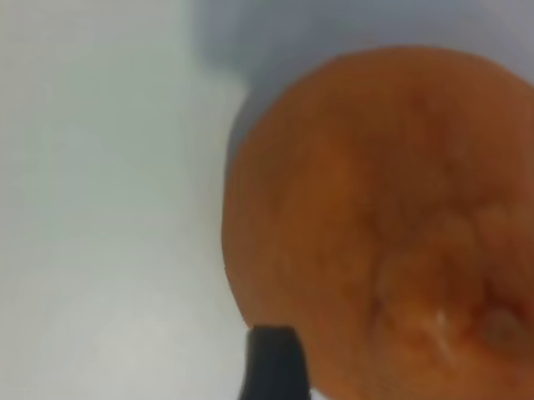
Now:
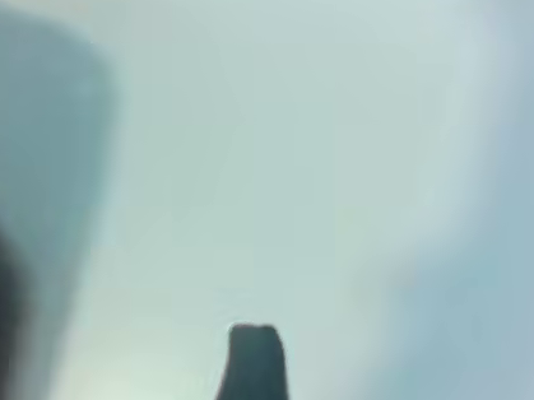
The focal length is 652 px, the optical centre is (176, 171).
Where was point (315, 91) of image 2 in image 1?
out of view
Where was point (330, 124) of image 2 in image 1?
out of view
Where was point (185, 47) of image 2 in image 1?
out of view
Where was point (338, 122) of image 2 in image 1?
out of view
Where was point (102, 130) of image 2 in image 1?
out of view
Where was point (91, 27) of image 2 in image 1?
out of view
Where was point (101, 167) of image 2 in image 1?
out of view
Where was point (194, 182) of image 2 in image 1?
out of view
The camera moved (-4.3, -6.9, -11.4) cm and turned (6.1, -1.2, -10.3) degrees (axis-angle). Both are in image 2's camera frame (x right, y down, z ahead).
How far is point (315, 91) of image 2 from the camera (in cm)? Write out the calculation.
Match in image 1: out of view, so can't triangulate
Estimated depth ≈ 26.6 cm
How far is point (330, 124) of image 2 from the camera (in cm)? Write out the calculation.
Match in image 1: out of view, so can't triangulate
Estimated depth ≈ 26.7 cm
